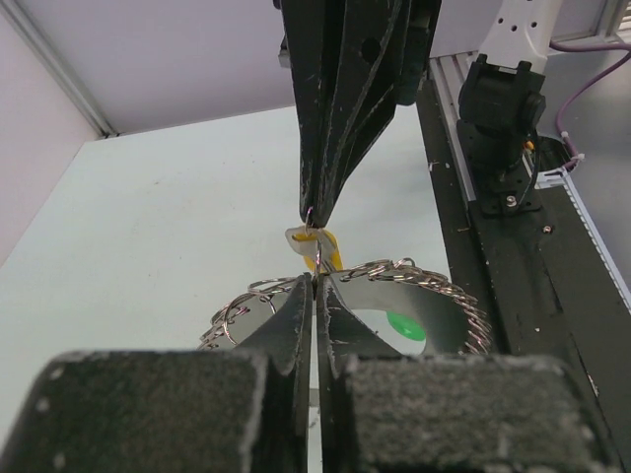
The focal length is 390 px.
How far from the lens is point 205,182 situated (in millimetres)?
656

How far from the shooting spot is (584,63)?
24.81 inches

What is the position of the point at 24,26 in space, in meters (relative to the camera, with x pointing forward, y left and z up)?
(0.694, 0.534, 0.387)

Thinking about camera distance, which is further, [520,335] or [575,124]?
[575,124]

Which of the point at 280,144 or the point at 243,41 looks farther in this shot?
the point at 243,41

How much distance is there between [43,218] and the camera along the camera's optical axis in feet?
2.28

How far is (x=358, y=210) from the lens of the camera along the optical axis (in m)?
0.54

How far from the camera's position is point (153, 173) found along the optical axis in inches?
27.78

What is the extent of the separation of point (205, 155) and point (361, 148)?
0.57 meters

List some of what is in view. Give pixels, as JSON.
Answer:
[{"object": "yellow-tagged key", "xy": [330, 248]}]

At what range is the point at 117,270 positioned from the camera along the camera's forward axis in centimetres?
57.4

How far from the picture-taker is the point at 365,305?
6.66 inches

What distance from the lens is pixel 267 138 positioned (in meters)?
0.70

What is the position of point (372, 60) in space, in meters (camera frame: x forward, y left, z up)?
(0.149, -0.021, 0.070)

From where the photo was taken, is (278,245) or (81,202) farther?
(81,202)

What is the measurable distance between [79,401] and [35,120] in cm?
89.5

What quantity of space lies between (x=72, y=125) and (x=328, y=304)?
905mm

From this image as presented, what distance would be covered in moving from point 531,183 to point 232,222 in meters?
0.41
